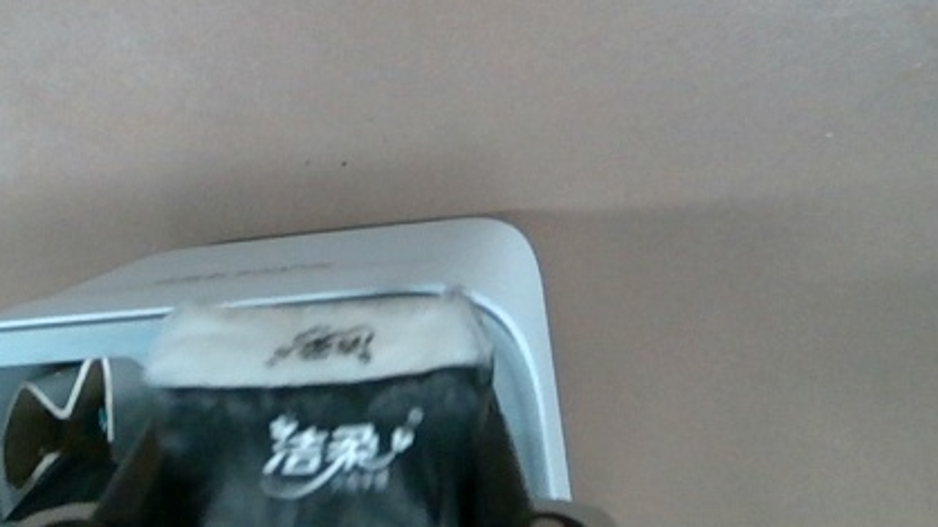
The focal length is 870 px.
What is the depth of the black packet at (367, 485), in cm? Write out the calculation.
Physical size ≈ 4.3 cm
Edges: (194, 495), (485, 479)
Size in pixels = sqrt((485 - 194)^2 + (495 - 479)^2) = 291 px
Distance from the camera = focal length * physical size / size in pixels = 870 * 4.3 / 291 = 12.9 cm
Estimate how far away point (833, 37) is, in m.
0.262
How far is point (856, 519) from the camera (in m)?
0.272
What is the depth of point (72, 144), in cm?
31.9
